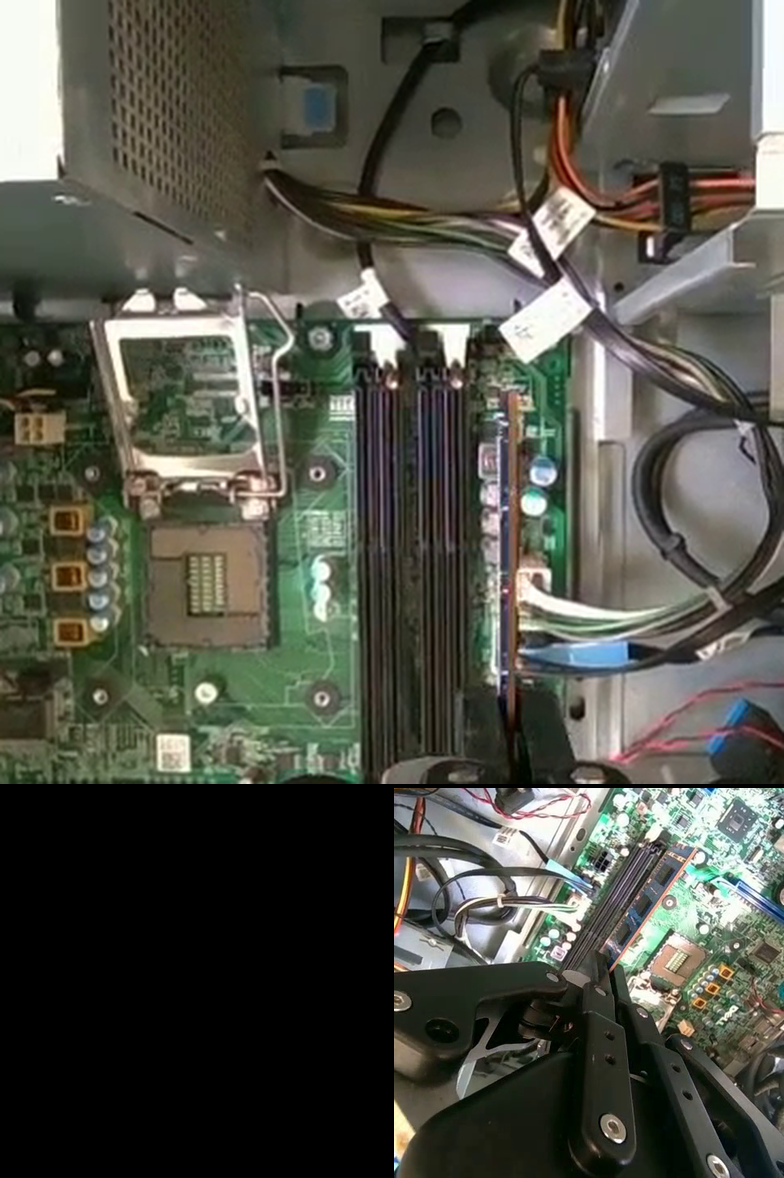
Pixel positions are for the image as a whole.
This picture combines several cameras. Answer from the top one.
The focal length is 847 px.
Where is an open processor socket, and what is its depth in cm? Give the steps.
Pixel: (204, 575)
Edge pixels: (149, 583), (268, 588)
Size in the image = sqrt((268 - 149)**2 + (588 - 583)**2) = 119 px
True size ~ 4.0 cm
Distance from the camera = focal length * true size / size in the image = 847 * 4.0 / 119 = 28.5 cm
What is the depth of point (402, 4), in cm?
27.4
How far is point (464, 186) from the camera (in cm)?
27.8
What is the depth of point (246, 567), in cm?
27.7
